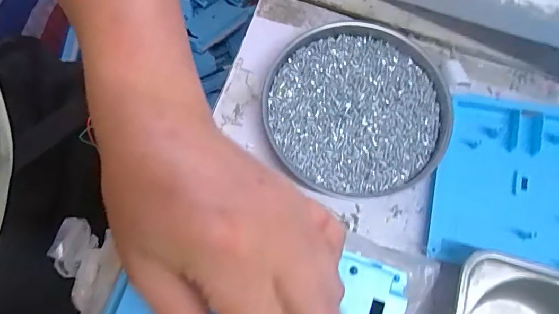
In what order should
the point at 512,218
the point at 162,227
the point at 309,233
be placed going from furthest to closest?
the point at 512,218 > the point at 309,233 > the point at 162,227

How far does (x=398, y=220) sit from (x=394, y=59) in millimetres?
124

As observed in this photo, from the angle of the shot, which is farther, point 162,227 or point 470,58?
point 470,58

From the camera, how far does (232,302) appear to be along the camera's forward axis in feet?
0.463

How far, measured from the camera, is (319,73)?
1.006 ft

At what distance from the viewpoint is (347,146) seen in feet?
0.978

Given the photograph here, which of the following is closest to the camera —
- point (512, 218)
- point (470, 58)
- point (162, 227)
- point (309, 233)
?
point (162, 227)

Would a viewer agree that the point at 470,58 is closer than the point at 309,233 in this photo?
No

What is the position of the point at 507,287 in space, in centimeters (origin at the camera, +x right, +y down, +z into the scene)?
(15.7, 9.0, 27.6)

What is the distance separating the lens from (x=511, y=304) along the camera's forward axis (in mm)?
276

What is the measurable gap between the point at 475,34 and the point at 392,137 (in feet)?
0.383

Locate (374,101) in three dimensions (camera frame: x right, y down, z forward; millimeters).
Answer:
(73, -43, 310)

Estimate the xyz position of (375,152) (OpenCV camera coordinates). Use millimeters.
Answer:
(71, -3, 297)

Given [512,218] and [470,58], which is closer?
[512,218]

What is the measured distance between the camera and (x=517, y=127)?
300 millimetres

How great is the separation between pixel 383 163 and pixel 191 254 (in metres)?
0.188

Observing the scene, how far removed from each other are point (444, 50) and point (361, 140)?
0.357 ft

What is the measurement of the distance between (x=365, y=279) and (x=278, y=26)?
21.2cm

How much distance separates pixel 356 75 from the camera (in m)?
0.311

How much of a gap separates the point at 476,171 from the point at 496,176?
14 mm

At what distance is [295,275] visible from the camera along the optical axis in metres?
0.154

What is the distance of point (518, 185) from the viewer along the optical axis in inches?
11.60

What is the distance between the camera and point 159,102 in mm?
178
